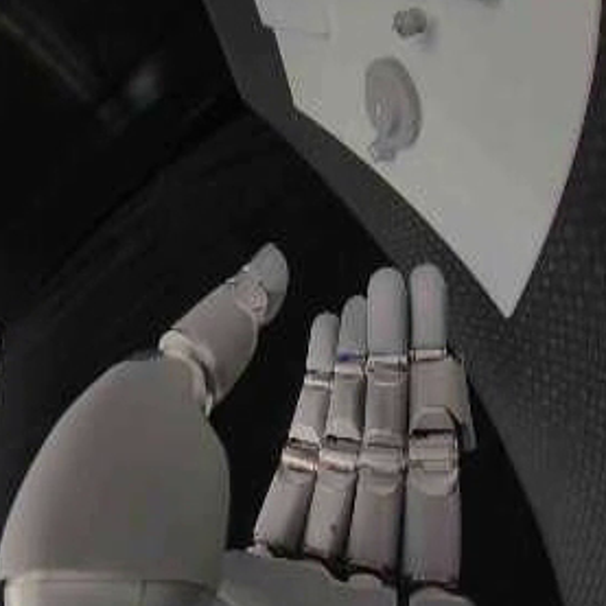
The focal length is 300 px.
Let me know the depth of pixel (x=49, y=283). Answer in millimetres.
The depth is 1130 millimetres.
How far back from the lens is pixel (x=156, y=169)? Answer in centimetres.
Approximately 114.2 centimetres.
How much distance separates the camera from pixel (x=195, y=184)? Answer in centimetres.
113.1 centimetres from the camera.
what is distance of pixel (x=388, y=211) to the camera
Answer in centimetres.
Looks like 29.6 centimetres.
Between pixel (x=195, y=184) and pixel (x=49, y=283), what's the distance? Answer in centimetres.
Somewhere around 84.5 centimetres.
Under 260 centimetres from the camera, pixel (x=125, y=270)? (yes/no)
Yes.
